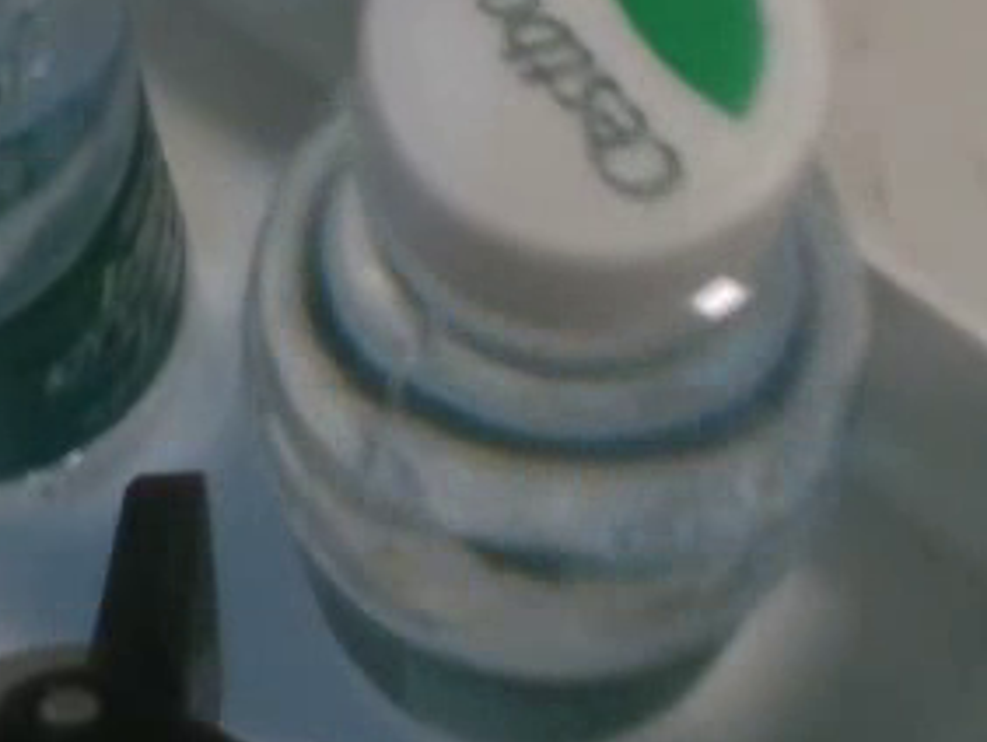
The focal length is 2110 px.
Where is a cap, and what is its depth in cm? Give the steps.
Location: (596, 71)
Edges: (361, 36), (813, 149)
Apparent span = √((813 − 361)² + (149 − 36)²) = 466 px
True span ≈ 3.3 cm
Depth = focal length × true span ÷ apparent span = 2110 × 3.3 ÷ 466 = 14.9 cm
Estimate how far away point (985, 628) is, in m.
0.31
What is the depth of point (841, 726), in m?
0.31
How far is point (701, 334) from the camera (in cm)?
17.0
